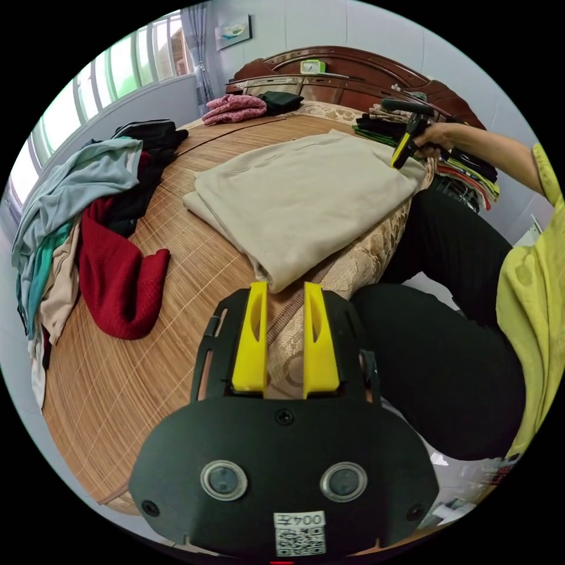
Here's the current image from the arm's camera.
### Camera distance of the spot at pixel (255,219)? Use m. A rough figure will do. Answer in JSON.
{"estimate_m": 0.21}

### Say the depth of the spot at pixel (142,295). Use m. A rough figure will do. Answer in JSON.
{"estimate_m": 0.18}

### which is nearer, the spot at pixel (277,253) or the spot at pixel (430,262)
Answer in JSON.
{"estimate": "spot at pixel (277,253)"}

